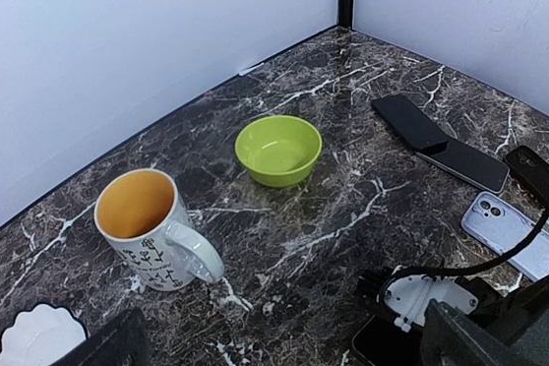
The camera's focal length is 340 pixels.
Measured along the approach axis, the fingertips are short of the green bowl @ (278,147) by 15.2 in.
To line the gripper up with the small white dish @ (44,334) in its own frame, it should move 10.9 in left and 8.9 in down.
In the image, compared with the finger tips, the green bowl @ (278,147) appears higher.
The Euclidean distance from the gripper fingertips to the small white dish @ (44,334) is 14.8 in.
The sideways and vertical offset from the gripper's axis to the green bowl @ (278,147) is 0.2 in left and 4.2 in down.
